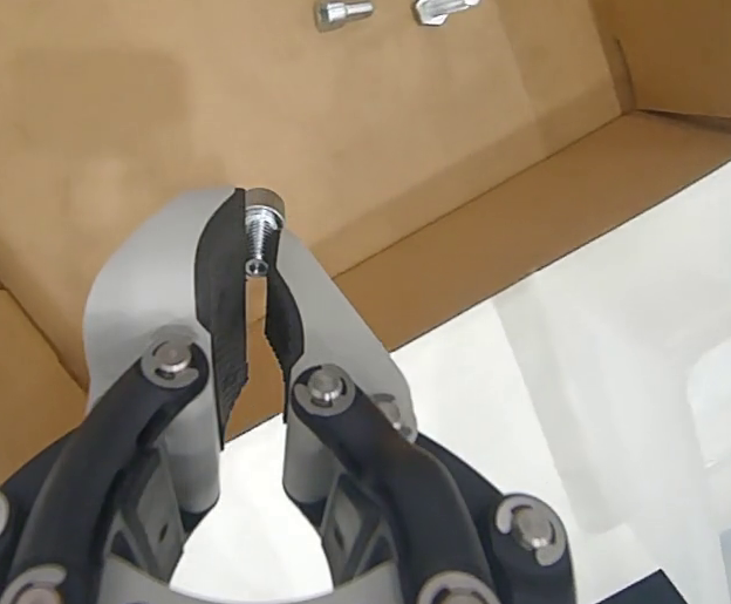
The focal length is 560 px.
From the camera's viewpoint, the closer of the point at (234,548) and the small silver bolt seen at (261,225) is the small silver bolt seen at (261,225).
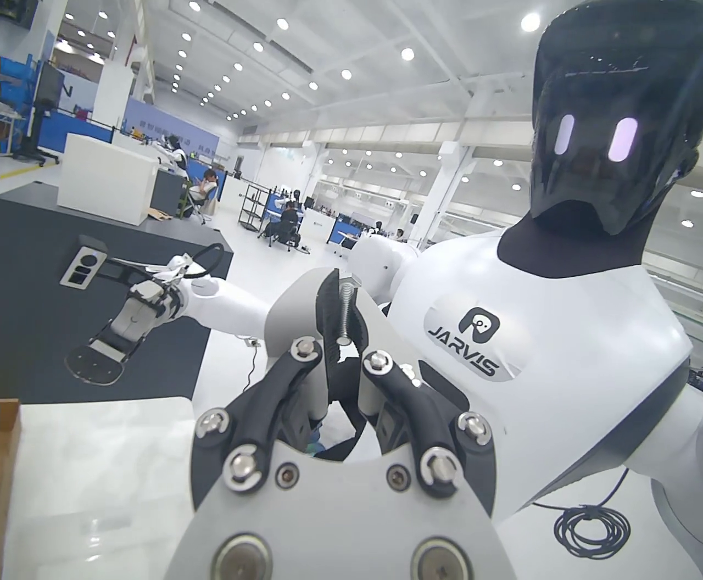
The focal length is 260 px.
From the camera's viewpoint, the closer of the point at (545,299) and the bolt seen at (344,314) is the bolt seen at (344,314).
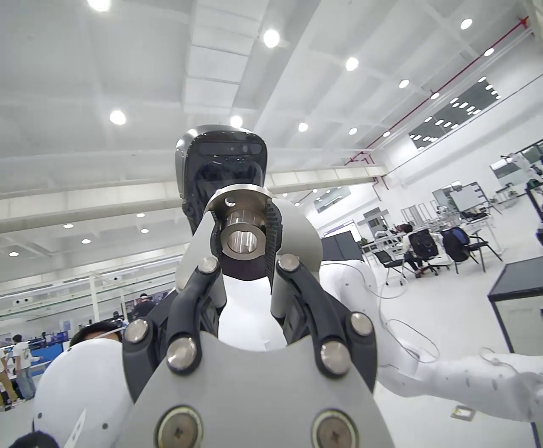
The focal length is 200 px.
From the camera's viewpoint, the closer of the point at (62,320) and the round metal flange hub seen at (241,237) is the round metal flange hub seen at (241,237).
